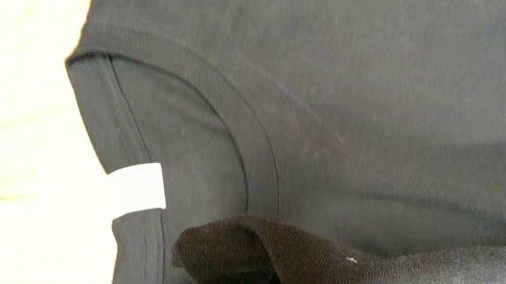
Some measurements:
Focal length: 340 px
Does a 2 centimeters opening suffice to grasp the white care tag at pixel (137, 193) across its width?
No
